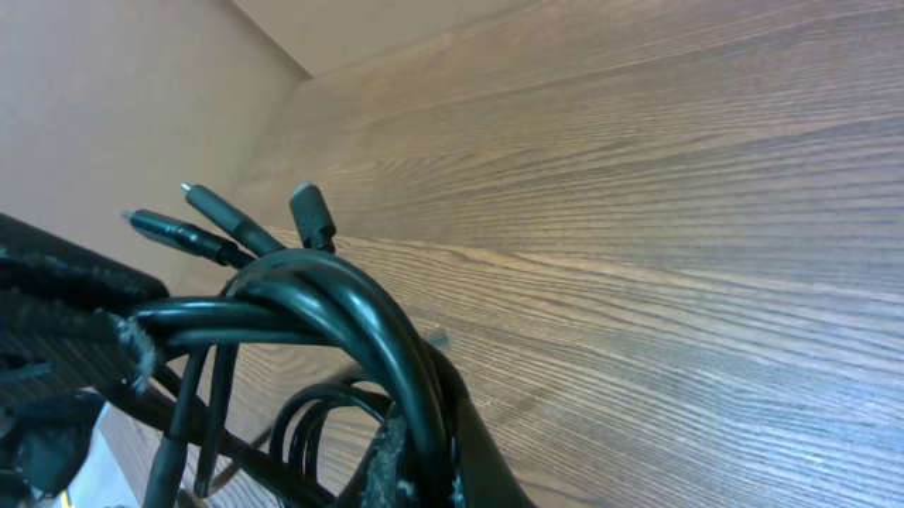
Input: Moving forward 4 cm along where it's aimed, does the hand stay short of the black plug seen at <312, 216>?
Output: Yep
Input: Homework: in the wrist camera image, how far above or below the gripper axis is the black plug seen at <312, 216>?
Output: Up by 2.3 cm
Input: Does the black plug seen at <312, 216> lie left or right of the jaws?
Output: Left
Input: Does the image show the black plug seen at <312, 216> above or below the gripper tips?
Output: Above
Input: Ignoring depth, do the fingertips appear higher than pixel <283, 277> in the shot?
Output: Nope
